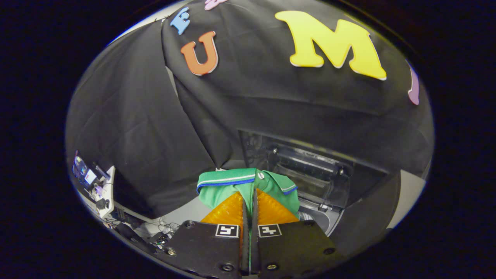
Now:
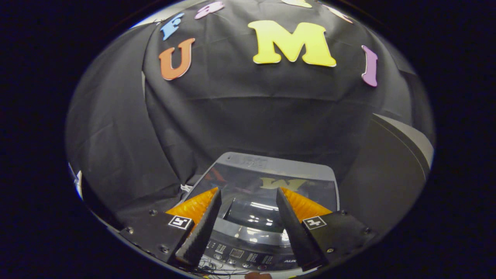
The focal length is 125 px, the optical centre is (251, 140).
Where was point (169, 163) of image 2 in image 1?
[206, 150]
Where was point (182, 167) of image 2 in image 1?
[218, 153]
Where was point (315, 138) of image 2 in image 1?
[348, 149]
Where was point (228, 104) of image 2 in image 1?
[264, 104]
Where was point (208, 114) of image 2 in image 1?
[244, 111]
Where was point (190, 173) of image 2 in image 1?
[225, 158]
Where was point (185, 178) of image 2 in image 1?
[220, 163]
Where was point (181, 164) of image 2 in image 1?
[218, 151]
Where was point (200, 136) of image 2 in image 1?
[237, 130]
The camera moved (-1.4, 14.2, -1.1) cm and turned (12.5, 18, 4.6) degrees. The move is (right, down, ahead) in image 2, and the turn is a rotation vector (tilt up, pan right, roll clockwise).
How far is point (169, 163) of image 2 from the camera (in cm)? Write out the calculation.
In image 1: (206, 150)
Lens distortion: too large to triangulate
Depth ≈ 86.4 cm
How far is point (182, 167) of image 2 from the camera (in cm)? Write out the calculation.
In image 1: (218, 153)
Lens distortion: too large to triangulate
Depth ≈ 92.3 cm
